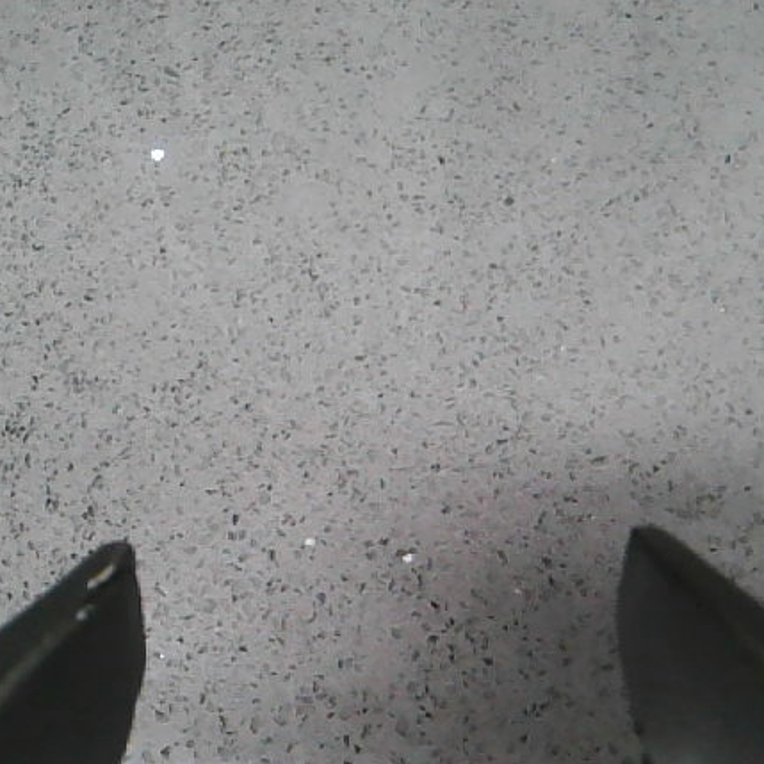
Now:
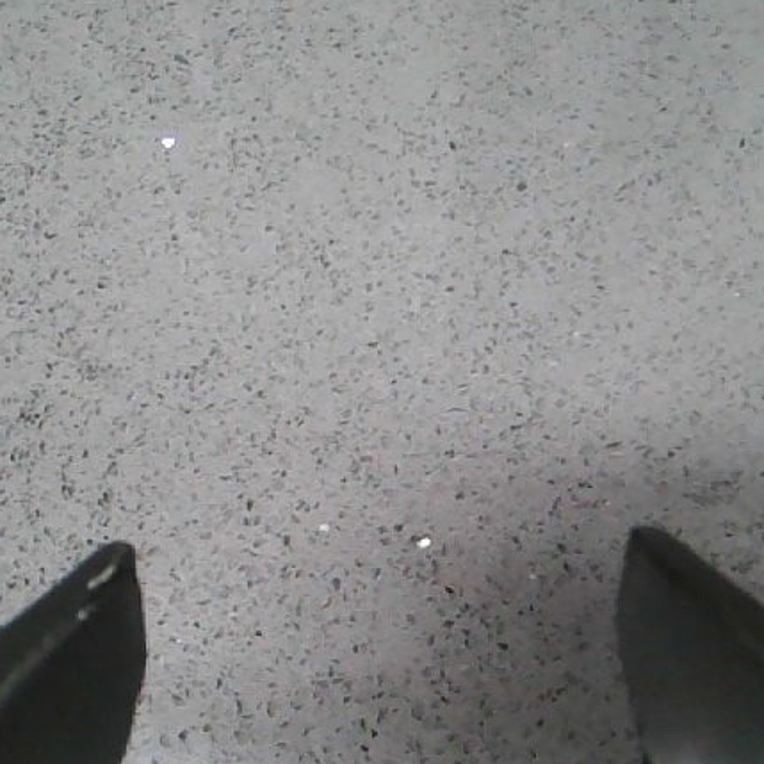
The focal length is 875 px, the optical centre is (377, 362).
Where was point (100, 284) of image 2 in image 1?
[87, 296]
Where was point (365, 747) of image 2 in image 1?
[349, 763]
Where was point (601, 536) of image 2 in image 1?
[585, 551]
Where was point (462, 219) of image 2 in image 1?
[450, 234]
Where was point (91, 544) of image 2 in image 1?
[76, 557]
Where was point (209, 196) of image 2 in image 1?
[197, 209]
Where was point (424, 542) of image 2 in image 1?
[409, 556]
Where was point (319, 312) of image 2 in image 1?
[307, 325]
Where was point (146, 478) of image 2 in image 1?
[131, 491]
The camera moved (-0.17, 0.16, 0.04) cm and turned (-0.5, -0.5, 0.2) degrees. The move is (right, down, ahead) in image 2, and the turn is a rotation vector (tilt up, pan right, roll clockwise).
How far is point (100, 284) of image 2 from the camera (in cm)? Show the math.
Same point in image 1: (87, 296)
Lens distortion: small
Without the rotation = (87, 296) rotated by (0.5, 0.5, -0.2) degrees = (95, 290)
Disparity in y = 290 - 284 = 6 px, too small to triangulate
Depth by eye ~ 27.9 cm
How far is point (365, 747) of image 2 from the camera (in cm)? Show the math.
Same point in image 1: (349, 763)
Lens distortion: small
Without the rotation = (349, 763) rotated by (0.5, 0.5, -0.2) degrees = (358, 754)
Disparity in x = 358 - 365 = -7 px, too small to triangulate
Depth by eye ~ 22.9 cm
